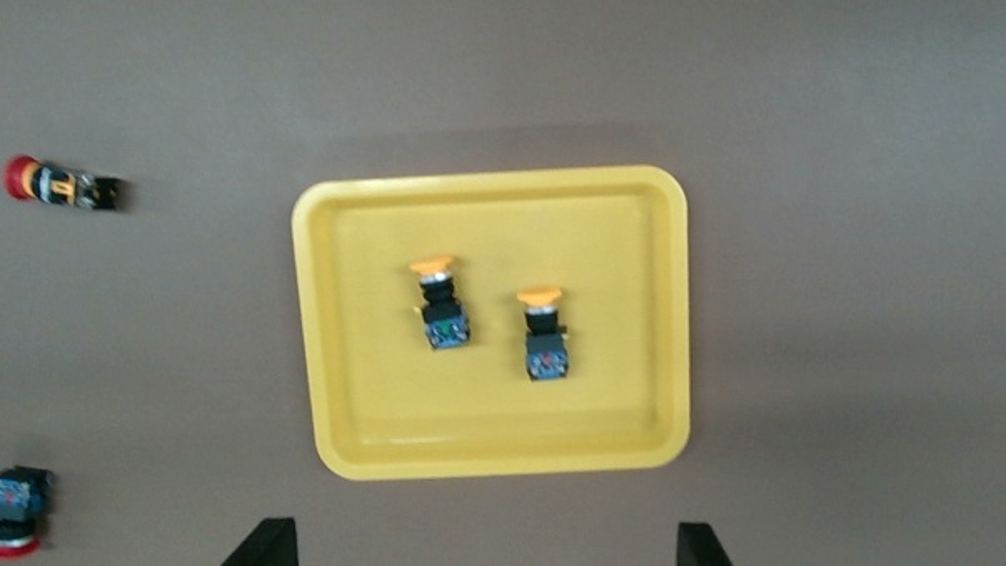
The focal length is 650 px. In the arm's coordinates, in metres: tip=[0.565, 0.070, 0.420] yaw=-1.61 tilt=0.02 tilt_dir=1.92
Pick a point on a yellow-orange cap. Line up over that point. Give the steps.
Yellow-orange cap: pixel (543, 296)
Where the gripper would land: (531, 315)
Error right in the picture ≈ 0.009 m
Error up in the picture ≈ 0.015 m
Picture right, in the arm's axes = (cos(yaw), sin(yaw)) = (cos(-1.61), sin(-1.61)) = (-0.039, -0.999)
Picture up, in the arm's axes = (-sin(yaw), cos(yaw)) = (0.999, -0.039)
Move = error right * picture right + error up * picture up = 0.009 * (-0.039, -0.999) + 0.015 * (0.999, -0.039) = (0.015, -0.010) m
New position = tip + move = (0.565, 0.070) + (0.015, -0.010) = (0.580, 0.060) m
Distance to move = sqrt(0.015^2 + (-0.010)^2) = 0.018 m
Lined up before the move (within 0.02 m)? 0.018 < 0.02, so yes
